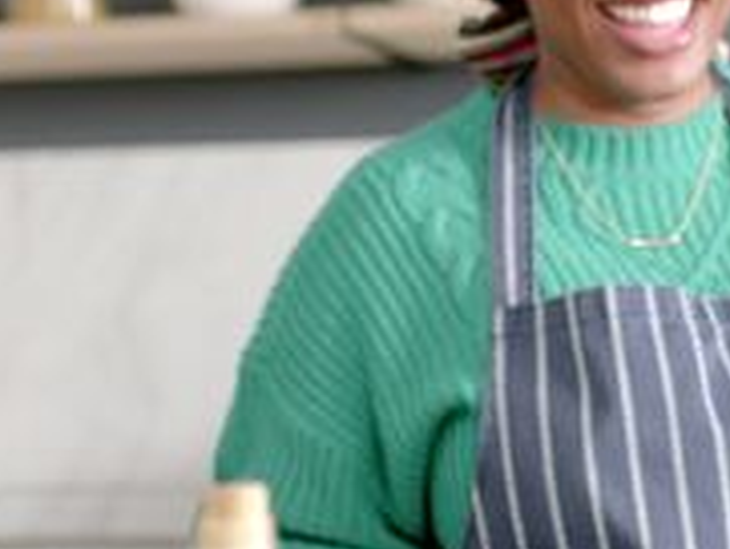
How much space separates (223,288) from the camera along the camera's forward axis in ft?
11.9

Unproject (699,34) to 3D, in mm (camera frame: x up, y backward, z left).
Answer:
(145, -1867, -202)

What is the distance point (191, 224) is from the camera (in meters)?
3.64

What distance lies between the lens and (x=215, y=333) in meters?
3.63

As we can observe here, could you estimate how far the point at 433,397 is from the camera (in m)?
1.83

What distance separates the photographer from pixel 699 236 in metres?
1.90

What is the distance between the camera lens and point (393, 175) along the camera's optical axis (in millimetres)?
1904

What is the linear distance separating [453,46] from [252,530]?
2.37m

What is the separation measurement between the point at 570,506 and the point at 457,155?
25cm

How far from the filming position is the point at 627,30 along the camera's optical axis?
1852mm

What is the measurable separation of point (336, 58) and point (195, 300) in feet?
1.12

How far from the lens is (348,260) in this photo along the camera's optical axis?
1877 millimetres

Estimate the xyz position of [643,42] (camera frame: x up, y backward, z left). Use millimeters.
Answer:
(139, -1854, -166)

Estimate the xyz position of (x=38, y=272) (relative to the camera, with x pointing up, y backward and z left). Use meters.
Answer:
(0.00, -3.72, 0.38)

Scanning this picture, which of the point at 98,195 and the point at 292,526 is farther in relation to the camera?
the point at 98,195

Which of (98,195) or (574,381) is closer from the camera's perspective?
(574,381)

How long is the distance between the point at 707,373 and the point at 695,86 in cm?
20

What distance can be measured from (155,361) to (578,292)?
1861mm

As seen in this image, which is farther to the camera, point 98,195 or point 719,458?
point 98,195

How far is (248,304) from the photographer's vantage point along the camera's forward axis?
362cm

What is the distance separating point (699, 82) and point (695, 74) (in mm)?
41
